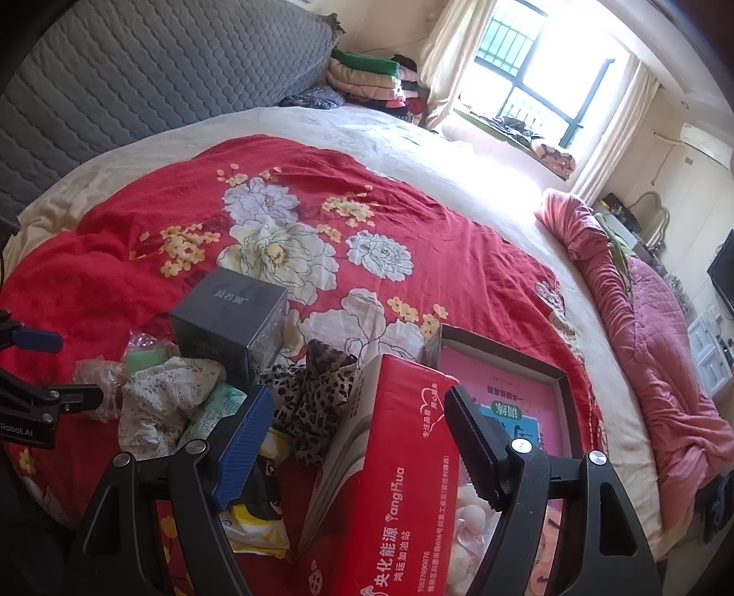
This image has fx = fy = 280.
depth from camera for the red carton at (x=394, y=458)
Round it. About 14 centimetres from the camera.
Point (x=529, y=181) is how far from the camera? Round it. Point (x=529, y=181) sits about 227 centimetres away.
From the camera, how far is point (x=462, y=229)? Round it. Maybe 56 centimetres.
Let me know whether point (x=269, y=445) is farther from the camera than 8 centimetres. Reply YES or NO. YES
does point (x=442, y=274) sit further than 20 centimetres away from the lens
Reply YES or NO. YES
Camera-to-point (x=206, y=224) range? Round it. Estimated at 33 centimetres.
